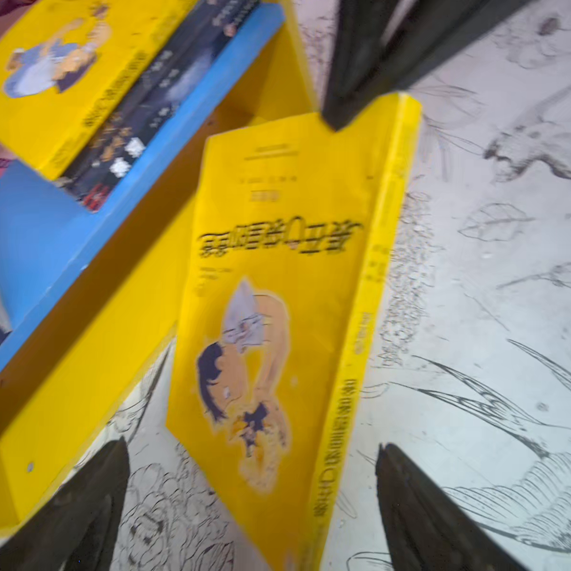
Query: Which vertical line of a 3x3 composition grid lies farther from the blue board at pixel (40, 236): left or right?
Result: Right
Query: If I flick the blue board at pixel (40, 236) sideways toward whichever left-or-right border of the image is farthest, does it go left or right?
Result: Right
